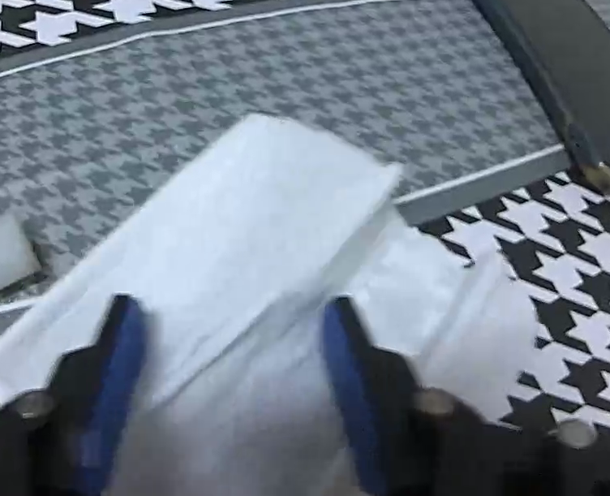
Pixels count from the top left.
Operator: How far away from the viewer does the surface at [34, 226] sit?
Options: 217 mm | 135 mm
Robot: 135 mm
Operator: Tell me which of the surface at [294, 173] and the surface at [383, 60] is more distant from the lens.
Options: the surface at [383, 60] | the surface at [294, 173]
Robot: the surface at [383, 60]
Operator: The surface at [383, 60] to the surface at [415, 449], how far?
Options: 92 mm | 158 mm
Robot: 158 mm
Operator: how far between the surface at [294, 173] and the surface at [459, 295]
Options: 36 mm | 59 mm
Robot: 59 mm
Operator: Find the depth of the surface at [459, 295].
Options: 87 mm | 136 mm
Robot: 136 mm
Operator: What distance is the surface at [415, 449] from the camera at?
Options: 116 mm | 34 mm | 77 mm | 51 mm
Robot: 77 mm
